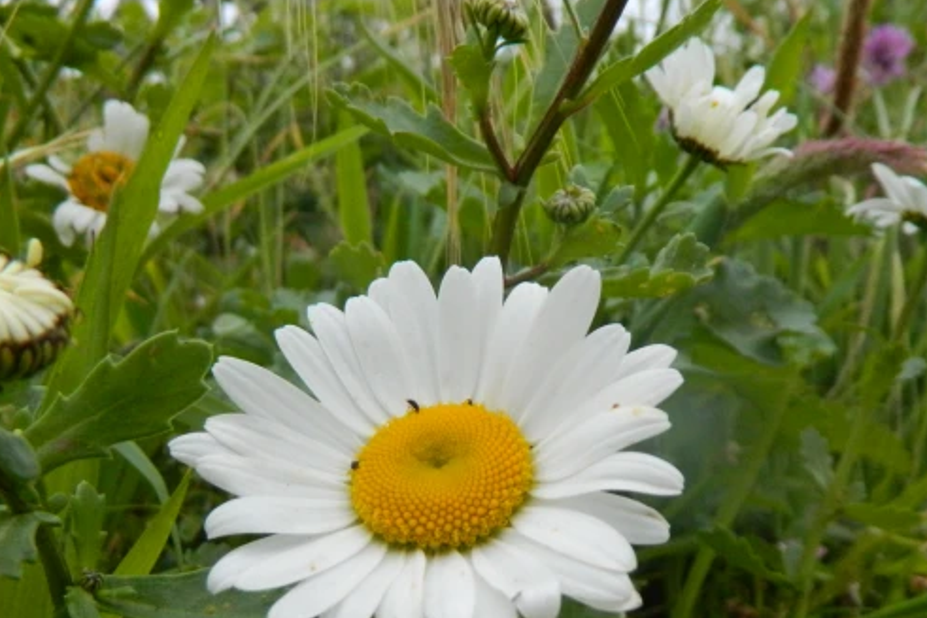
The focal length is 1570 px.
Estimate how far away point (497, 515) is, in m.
0.165
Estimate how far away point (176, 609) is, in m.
0.162
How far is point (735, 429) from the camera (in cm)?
25.7
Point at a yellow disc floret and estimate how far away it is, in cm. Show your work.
Location: (442, 477)
Edge pixels: (352, 501), (529, 454)
Size in the image = √((529 - 352)² + (501 - 454)²) = 183 px
Actual size ≈ 2.0 cm
Distance = focal length × actual size / size in the image = 1570 × 2.0 / 183 = 17.2 cm
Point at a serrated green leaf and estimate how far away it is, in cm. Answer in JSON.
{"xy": [191, 607], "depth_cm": 16.2}
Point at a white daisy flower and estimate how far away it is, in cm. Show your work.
Location: (438, 465)
Edge pixels: (208, 530), (680, 382)
Size in the image = √((680 - 208)² + (530 - 382)²) = 495 px
Actual size ≈ 5.3 cm
Distance = focal length × actual size / size in the image = 1570 × 5.3 / 495 = 16.8 cm
